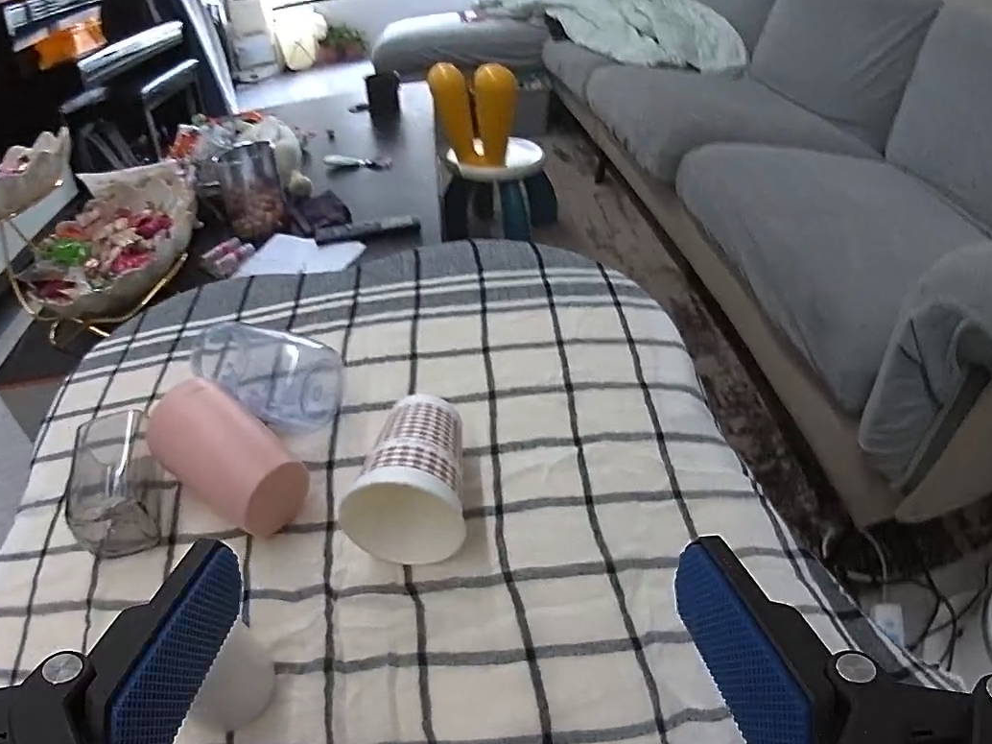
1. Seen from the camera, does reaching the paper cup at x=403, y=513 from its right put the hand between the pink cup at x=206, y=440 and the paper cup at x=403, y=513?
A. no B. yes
A
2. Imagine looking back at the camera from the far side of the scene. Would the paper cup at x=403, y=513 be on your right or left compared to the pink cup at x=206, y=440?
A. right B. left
B
